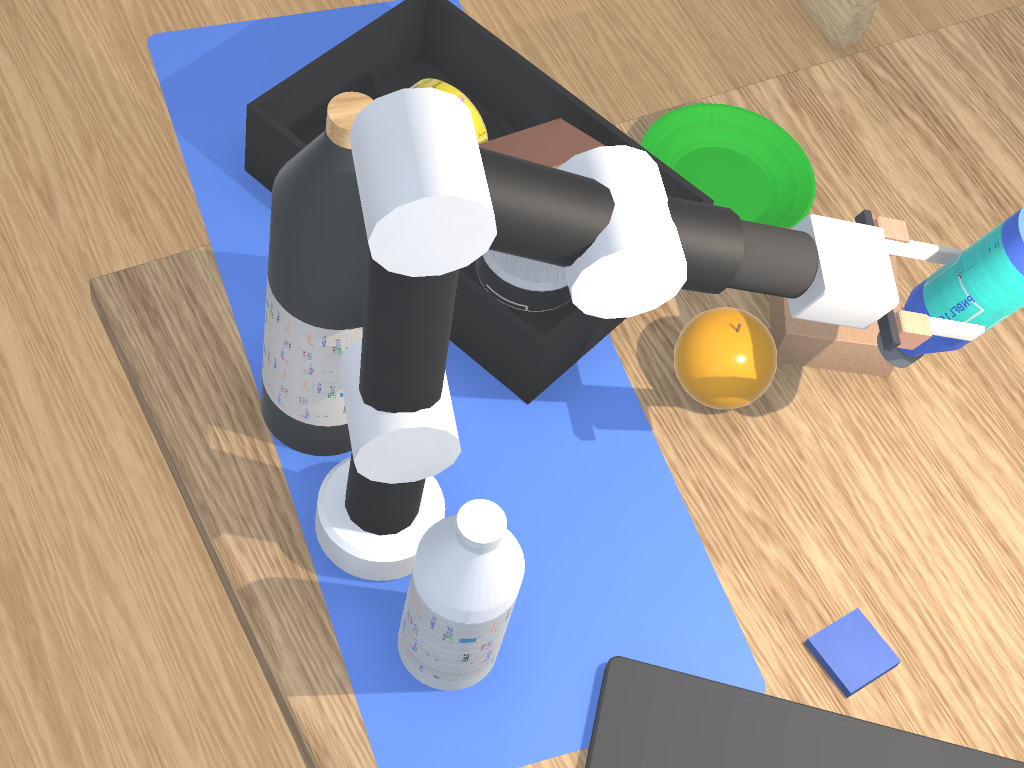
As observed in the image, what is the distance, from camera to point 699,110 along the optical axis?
4.723ft

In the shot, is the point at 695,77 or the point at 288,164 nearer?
the point at 288,164

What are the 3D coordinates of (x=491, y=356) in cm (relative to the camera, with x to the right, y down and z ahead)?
(-1.5, -2.0, 126.8)

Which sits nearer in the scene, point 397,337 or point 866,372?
point 397,337

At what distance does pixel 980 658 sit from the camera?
1.212m

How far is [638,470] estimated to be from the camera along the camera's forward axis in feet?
4.120

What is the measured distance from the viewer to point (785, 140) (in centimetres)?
143.5

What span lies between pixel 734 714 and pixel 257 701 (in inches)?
32.89

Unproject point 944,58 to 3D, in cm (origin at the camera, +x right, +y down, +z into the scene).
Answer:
(38.9, -29.2, 154.9)

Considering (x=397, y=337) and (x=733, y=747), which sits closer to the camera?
(x=397, y=337)

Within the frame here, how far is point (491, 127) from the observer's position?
141.6 cm

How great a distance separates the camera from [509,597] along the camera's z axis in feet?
3.443

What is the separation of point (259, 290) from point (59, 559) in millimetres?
743

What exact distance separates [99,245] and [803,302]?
1337 millimetres

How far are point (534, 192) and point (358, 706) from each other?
39.5 cm

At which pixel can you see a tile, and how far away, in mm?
(852, 652), 1190 mm

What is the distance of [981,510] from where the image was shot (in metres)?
1.282

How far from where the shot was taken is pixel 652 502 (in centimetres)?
124.2
